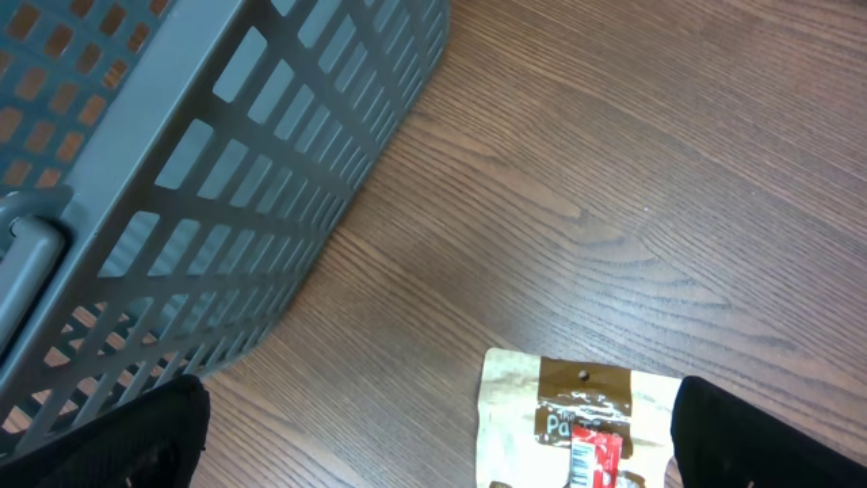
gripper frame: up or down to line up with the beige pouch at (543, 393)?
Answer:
down
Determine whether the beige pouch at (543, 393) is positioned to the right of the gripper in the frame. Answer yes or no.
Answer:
Yes.
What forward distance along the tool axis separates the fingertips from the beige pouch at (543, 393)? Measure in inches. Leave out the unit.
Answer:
7.3
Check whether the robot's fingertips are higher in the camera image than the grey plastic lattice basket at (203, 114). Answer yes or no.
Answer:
No.
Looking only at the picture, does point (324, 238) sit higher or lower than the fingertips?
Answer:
Higher.
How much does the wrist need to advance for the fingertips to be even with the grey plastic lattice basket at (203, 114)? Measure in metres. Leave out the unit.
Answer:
0.076
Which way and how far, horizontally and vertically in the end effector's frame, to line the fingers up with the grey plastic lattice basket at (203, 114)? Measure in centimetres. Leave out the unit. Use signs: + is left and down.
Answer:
7.5, -4.8
